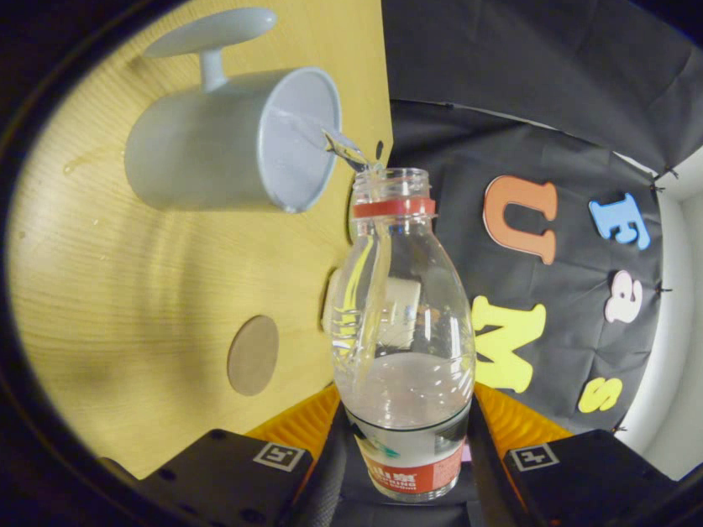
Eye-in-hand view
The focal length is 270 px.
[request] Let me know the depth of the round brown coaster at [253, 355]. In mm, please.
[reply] Around 308 millimetres.
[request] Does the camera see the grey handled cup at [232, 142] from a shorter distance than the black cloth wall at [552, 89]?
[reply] yes
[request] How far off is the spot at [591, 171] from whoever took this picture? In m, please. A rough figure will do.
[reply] Estimated at 0.77 metres.
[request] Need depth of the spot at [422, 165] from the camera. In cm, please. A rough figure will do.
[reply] Roughly 85 centimetres from the viewpoint.
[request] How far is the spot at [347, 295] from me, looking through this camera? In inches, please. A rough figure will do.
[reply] Maybe 4 inches.
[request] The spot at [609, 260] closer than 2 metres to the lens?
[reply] yes
